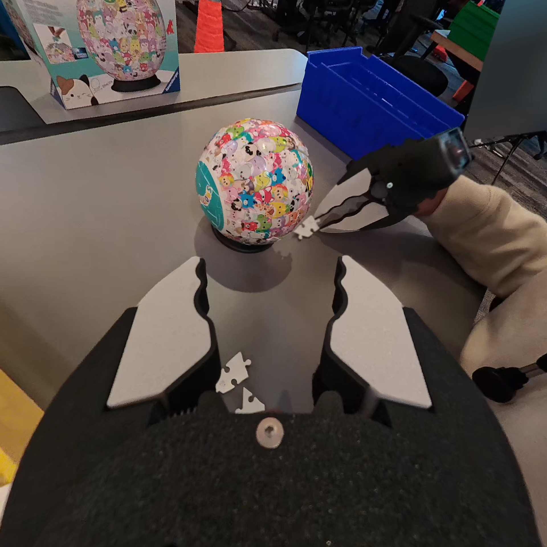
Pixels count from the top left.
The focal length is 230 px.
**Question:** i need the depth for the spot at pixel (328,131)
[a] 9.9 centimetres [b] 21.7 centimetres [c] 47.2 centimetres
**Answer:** [c] 47.2 centimetres

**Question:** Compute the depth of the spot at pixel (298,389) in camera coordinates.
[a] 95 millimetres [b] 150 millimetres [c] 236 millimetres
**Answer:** [c] 236 millimetres

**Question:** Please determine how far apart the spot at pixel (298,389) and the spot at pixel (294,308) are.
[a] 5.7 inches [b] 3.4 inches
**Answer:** [b] 3.4 inches

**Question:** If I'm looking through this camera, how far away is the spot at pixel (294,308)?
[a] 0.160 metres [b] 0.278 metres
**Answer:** [b] 0.278 metres

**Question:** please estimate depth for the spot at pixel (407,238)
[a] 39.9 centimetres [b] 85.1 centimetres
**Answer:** [a] 39.9 centimetres

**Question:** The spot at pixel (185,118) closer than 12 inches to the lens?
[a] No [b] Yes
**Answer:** [a] No

